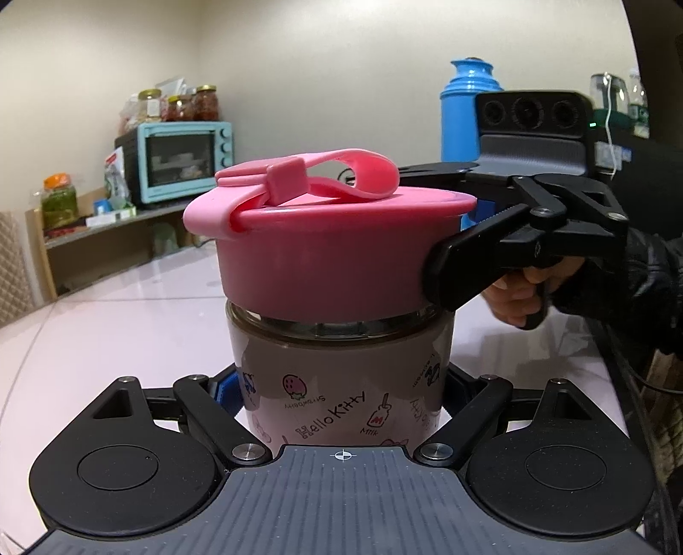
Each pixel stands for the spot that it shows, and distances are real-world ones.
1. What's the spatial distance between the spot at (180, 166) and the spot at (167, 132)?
around 6.1 inches
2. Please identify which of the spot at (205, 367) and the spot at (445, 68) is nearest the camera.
the spot at (205, 367)
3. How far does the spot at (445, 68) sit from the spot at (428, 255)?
around 40.0 inches
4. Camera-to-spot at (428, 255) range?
around 3.2 inches
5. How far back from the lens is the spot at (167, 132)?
around 36.7 inches
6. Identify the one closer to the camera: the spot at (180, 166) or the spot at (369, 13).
the spot at (369, 13)
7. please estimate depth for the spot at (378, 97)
around 36.5 inches
